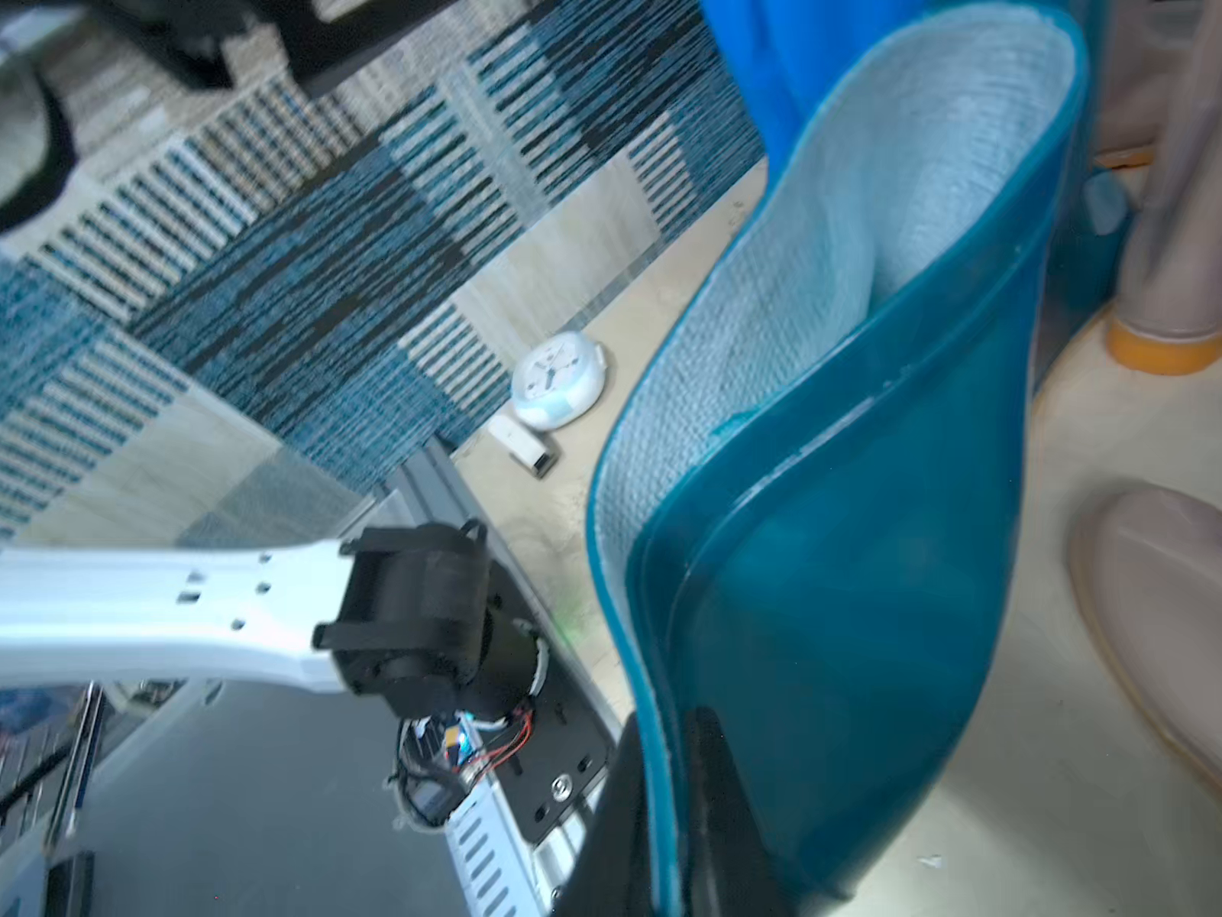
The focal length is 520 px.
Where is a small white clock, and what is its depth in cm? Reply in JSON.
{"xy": [558, 380], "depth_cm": 51.0}
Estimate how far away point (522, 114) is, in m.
0.517
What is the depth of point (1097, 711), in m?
0.247
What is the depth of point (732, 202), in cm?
63.1
